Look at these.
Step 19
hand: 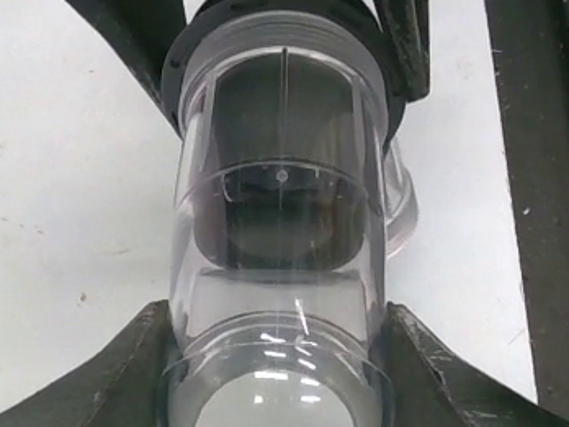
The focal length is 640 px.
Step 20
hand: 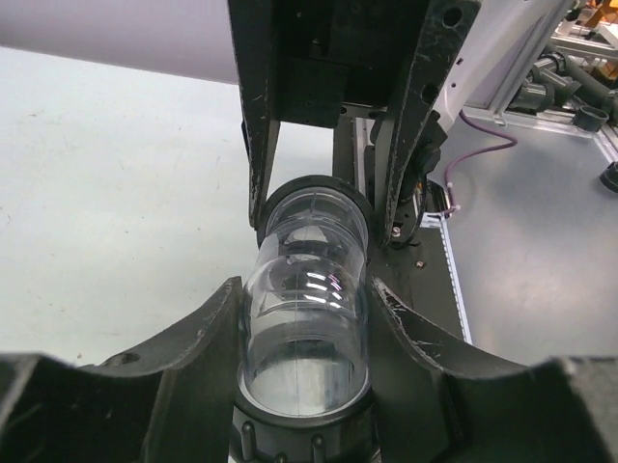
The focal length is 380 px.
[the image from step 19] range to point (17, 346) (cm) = 37.9
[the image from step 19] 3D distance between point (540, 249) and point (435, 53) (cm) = 12.6
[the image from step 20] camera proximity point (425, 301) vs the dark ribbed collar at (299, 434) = dark ribbed collar at (299, 434)
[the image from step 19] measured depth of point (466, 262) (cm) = 31.9
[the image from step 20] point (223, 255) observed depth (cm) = 45.6
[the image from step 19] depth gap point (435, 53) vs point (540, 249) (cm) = 5.0
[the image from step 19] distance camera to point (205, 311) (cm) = 12.6
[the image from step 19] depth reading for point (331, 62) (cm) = 16.1
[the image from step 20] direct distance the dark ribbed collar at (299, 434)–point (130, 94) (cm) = 66.0
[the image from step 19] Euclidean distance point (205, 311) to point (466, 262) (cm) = 22.0
